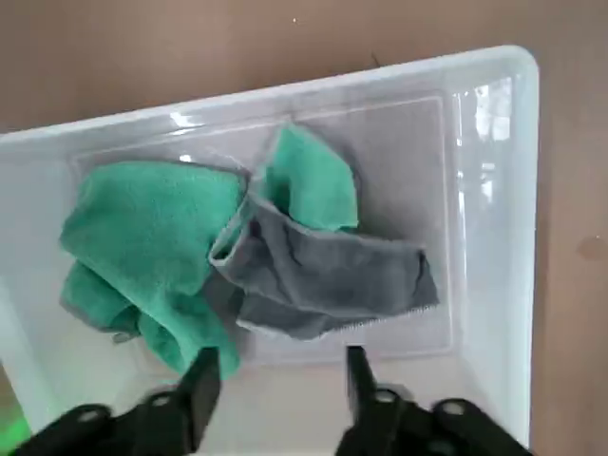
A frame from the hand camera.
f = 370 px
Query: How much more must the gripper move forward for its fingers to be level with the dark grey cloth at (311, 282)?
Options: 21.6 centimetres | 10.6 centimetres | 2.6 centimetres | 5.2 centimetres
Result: 10.6 centimetres
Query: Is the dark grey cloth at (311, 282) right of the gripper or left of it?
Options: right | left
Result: right
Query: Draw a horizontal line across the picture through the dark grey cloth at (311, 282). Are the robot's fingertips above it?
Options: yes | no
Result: no
